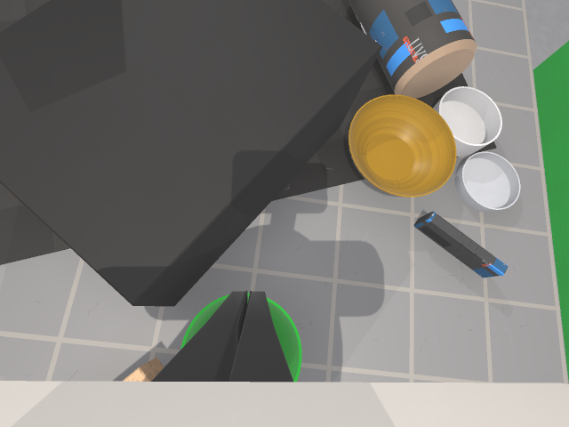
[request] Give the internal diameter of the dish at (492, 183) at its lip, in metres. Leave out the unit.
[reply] 0.049
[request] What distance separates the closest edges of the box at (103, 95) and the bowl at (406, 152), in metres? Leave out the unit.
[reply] 0.006
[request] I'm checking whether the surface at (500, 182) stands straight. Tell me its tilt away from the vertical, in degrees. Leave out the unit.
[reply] 90
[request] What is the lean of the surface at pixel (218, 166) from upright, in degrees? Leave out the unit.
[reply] 90
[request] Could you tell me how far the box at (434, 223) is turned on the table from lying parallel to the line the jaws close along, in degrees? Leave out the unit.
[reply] 37
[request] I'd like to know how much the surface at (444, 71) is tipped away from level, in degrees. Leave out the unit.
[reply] 90
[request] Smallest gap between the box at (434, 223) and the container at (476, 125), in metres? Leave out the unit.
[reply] 0.065
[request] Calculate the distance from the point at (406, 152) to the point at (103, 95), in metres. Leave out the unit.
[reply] 0.224
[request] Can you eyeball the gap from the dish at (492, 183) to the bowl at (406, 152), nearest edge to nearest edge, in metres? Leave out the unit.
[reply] 0.021
